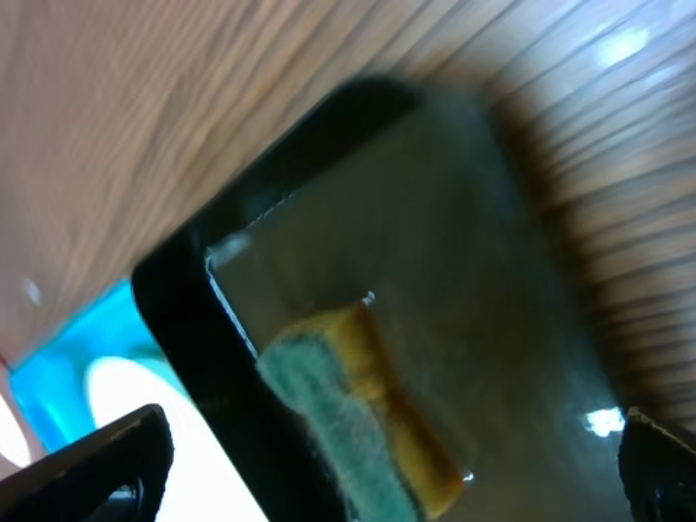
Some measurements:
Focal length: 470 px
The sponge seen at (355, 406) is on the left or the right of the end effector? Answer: Left.
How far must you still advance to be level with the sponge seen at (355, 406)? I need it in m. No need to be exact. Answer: 0.08 metres.
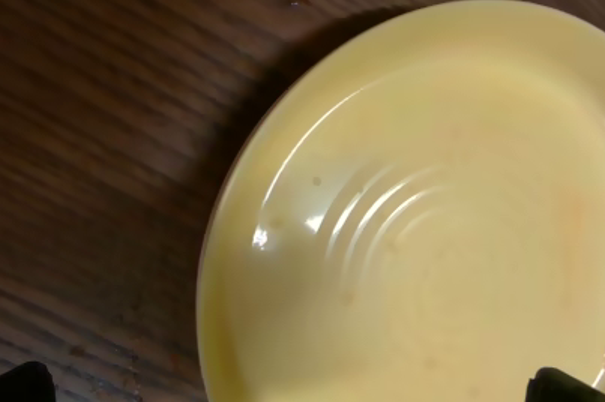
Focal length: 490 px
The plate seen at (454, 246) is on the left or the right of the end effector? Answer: Right.
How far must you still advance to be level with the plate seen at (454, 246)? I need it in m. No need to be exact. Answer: 0.08 metres.
